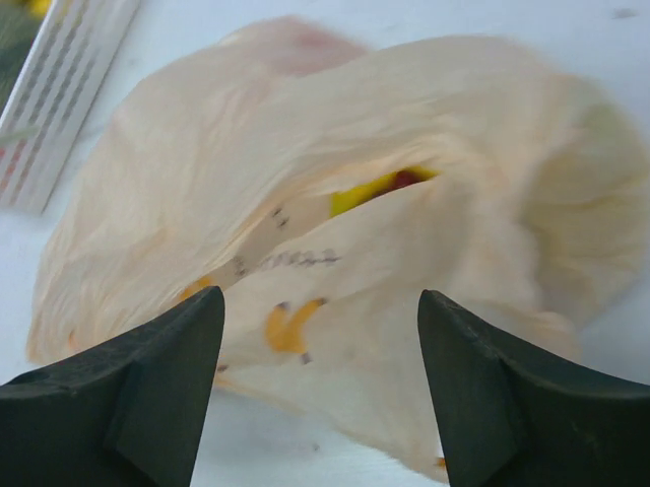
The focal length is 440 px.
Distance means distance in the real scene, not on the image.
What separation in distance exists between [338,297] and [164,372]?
148mm

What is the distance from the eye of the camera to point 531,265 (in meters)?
0.187

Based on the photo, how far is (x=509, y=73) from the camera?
19.2 centimetres

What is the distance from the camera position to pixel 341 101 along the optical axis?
0.219 meters

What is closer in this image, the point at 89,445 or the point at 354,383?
the point at 89,445

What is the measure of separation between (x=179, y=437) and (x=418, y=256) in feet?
0.511

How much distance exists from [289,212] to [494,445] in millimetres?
172

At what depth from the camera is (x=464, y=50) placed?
20.4 cm

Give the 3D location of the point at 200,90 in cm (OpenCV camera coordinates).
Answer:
(-7.9, -9.8, 28.1)

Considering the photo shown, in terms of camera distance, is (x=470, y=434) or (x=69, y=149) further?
(x=69, y=149)

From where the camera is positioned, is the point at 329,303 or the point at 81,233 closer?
the point at 329,303

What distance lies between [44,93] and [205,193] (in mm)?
300

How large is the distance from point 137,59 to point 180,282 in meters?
0.333

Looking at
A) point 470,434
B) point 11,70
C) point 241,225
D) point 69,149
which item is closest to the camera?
point 470,434

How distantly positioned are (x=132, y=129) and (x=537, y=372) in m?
0.297

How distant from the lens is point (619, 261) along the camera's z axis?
25.5cm

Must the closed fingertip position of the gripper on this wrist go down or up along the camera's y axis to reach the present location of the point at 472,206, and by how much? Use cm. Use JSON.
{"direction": "up", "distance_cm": 3.5}

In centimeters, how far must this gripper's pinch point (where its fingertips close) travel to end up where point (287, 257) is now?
9.2

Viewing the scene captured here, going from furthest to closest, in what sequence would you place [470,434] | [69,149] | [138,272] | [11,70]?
[69,149]
[11,70]
[138,272]
[470,434]

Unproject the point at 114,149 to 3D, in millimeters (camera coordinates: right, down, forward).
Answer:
(-145, -65, 304)

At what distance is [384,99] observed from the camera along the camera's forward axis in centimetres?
21.0

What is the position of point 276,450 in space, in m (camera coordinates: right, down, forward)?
(-0.040, 0.172, 0.364)

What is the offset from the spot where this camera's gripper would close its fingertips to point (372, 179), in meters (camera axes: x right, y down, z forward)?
(0.026, -0.051, 0.078)

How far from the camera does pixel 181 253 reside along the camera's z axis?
0.836ft

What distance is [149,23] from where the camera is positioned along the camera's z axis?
0.469 m

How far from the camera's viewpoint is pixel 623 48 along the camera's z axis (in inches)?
11.96

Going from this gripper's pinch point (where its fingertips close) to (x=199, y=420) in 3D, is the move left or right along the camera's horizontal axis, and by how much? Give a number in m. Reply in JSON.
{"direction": "left", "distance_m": 0.032}
